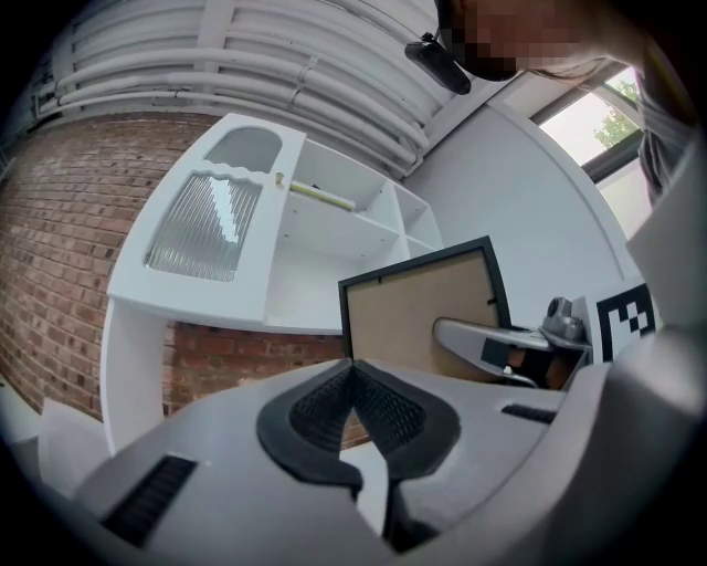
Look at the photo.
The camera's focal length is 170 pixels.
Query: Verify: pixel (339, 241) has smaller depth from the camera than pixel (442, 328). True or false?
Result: false
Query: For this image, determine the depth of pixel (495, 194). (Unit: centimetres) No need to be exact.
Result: 78 centimeters
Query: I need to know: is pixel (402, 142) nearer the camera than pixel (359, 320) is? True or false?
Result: false
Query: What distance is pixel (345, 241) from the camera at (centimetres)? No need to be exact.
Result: 60 centimeters
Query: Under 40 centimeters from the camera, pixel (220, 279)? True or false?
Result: true
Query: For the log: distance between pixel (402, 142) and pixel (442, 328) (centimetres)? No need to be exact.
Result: 174 centimeters
